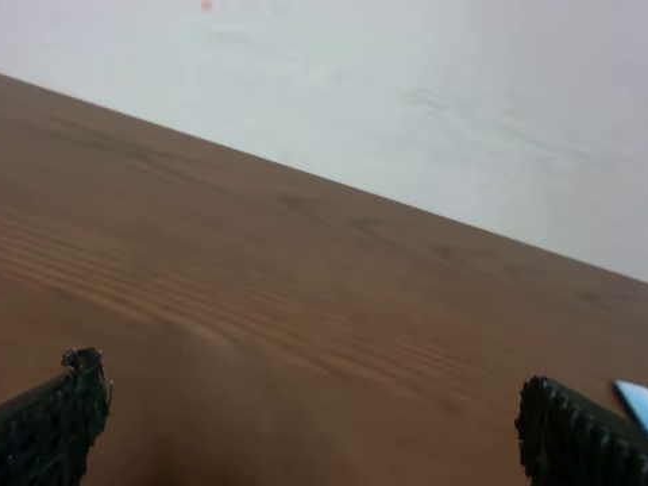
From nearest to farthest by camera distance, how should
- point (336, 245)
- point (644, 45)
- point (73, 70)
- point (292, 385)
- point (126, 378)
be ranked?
point (126, 378) → point (292, 385) → point (336, 245) → point (644, 45) → point (73, 70)

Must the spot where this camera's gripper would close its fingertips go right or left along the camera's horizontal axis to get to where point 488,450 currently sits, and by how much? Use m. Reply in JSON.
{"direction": "right", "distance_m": 0.120}

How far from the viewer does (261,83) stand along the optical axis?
56.0 cm

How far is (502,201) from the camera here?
618mm

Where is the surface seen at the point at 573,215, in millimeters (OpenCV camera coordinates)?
(350, -39, 622)

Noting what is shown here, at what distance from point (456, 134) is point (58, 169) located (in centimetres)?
46.9

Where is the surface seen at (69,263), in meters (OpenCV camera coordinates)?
(-0.196, 0.016, 0.330)

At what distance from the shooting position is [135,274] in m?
0.344

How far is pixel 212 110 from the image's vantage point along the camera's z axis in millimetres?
581

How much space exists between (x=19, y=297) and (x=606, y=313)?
2.010 feet

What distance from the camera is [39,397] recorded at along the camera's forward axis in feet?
0.255

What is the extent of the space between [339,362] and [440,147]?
362 mm

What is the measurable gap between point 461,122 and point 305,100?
0.202m

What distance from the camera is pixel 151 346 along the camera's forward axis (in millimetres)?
293

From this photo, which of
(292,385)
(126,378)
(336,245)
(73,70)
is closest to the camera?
(126,378)

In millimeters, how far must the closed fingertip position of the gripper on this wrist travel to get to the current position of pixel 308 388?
221

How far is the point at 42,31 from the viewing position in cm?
54.5

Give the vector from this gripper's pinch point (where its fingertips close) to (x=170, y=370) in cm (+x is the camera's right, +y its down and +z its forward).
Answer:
(-9.6, 4.9, 18.6)

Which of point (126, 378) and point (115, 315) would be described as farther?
point (115, 315)

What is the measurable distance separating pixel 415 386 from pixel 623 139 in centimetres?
45.7

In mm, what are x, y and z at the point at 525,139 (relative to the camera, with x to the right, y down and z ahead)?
(262, -134, 575)

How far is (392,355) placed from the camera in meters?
0.361

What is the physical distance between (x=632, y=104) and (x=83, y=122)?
2.232ft

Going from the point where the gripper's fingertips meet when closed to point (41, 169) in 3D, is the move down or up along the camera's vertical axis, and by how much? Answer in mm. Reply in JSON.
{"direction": "up", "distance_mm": 107}

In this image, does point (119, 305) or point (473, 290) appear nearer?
point (119, 305)

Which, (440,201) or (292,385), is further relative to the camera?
(440,201)

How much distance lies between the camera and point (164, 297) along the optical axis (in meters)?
0.333
